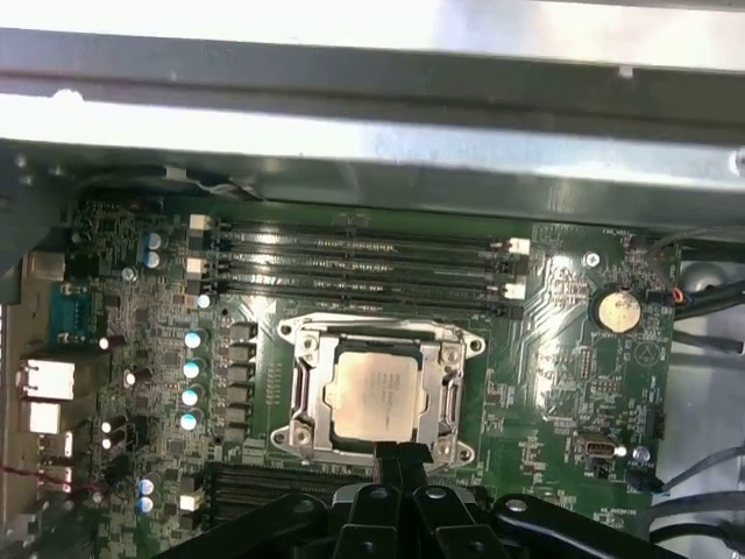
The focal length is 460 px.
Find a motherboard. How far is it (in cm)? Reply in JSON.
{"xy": [239, 344], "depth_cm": 23.4}
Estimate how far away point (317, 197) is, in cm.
22.1
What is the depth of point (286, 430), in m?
0.237
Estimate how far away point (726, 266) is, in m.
0.242
